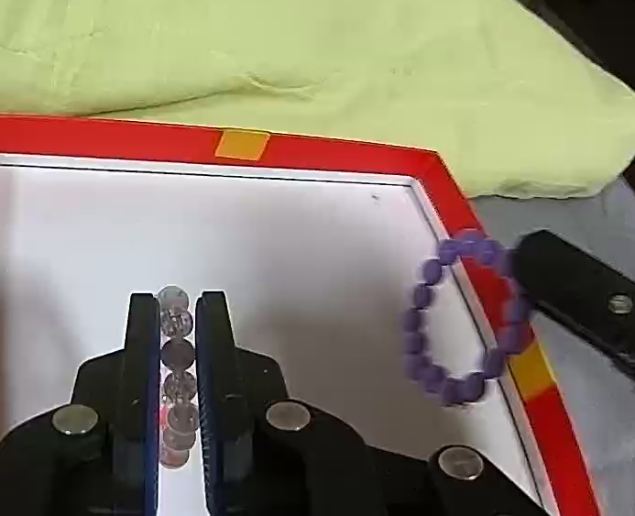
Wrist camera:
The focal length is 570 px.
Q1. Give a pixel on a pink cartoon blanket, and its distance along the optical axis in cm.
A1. Not visible.

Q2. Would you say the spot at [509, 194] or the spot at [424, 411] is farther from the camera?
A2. The spot at [509, 194].

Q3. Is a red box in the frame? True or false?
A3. True.

